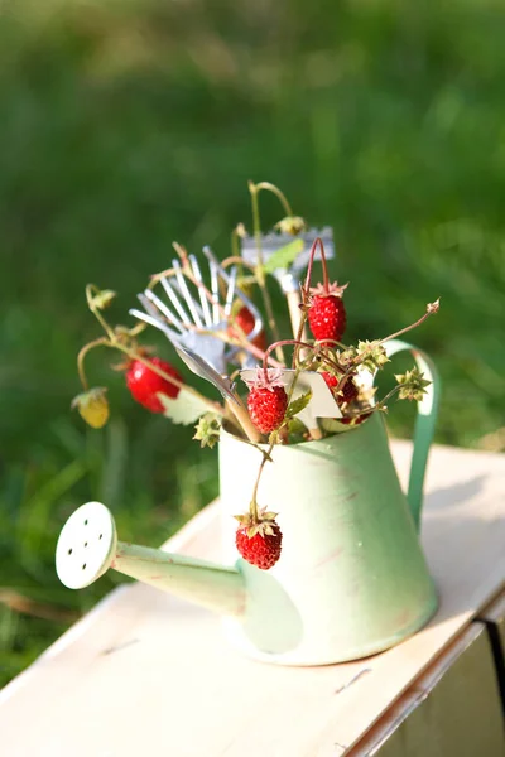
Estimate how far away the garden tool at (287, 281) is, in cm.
72.2
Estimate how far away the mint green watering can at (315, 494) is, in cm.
69.0
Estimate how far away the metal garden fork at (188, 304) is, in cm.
72.0
